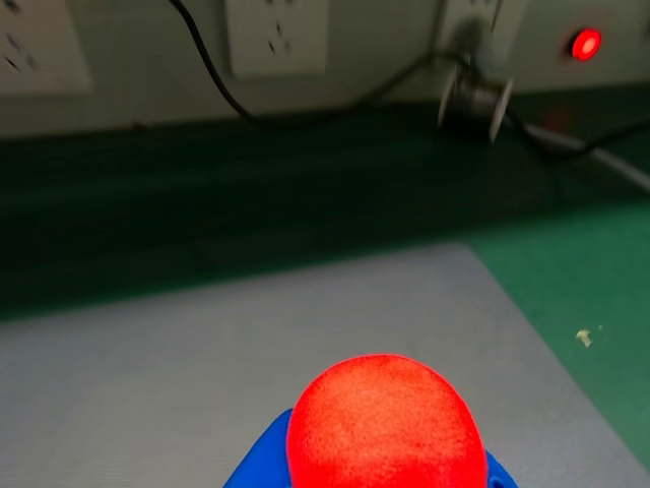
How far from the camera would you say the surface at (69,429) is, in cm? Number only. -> 16
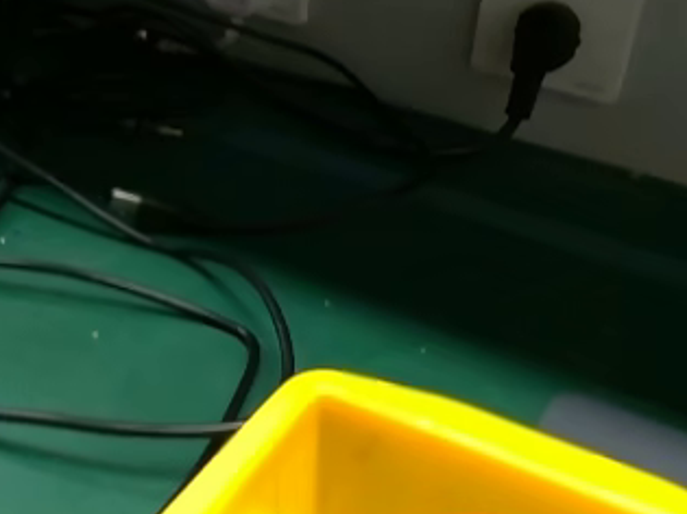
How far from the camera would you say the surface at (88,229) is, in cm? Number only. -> 43
